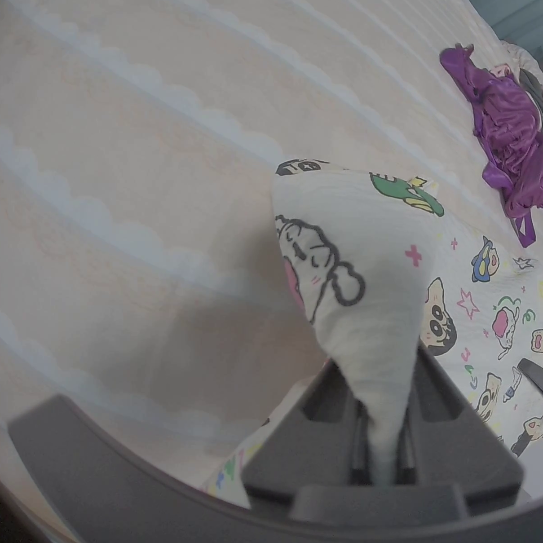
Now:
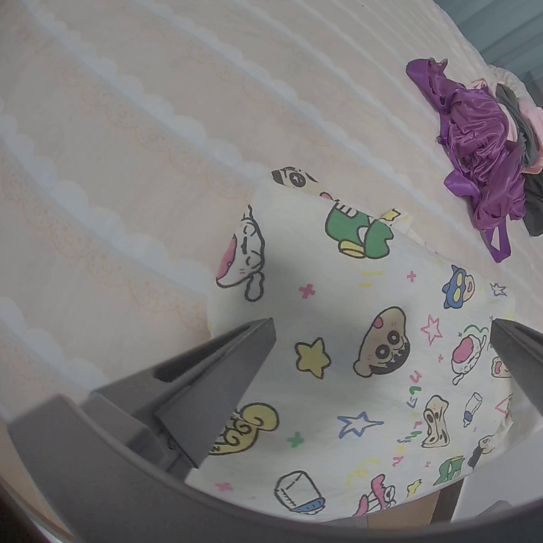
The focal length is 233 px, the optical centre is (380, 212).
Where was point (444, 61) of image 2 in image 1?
[470, 47]
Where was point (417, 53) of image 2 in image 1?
[445, 39]
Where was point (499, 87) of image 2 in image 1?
[522, 73]
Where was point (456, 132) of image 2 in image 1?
[490, 124]
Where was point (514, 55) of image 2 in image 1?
[525, 30]
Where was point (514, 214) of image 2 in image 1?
[542, 203]
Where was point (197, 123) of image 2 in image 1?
[271, 138]
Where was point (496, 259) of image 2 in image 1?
[523, 244]
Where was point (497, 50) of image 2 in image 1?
[508, 25]
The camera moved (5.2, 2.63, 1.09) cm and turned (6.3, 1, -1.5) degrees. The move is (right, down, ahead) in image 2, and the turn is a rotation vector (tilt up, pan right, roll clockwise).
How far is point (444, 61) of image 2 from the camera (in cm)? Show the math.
Same point in image 1: (470, 47)
Lens distortion: too large to triangulate
Depth by eye ≈ 42.3 cm
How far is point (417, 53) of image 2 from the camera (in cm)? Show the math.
Same point in image 1: (445, 39)
Lens distortion: too large to triangulate
Depth by eye ≈ 39.4 cm
